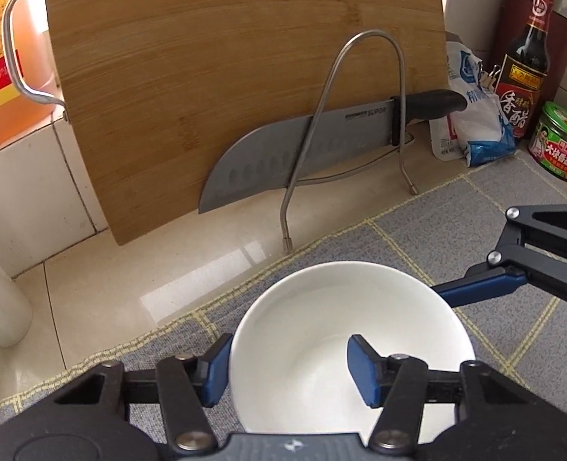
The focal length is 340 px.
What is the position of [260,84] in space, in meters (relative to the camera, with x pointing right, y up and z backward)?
(-0.015, 0.090, -0.194)

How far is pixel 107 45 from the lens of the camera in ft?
0.44

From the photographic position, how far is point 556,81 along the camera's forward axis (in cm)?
37.6

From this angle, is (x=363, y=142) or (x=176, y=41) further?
(x=363, y=142)

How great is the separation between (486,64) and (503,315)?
1.493ft

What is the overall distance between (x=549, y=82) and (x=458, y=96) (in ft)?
0.84

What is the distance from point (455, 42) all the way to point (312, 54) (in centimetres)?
22.7

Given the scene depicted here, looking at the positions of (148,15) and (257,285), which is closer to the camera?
(148,15)

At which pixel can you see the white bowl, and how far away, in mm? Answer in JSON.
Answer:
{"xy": [320, 319], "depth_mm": 174}

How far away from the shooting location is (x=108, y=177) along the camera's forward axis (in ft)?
0.53

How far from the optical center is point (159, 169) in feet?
0.58

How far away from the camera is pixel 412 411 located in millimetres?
65

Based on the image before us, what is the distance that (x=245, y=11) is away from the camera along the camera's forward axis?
170 millimetres

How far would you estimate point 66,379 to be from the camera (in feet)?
0.55

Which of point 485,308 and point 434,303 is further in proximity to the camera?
point 485,308

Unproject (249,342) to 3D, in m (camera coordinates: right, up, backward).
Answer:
(-0.016, -0.050, -0.146)

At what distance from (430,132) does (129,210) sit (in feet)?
1.09

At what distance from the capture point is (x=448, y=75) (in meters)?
0.32
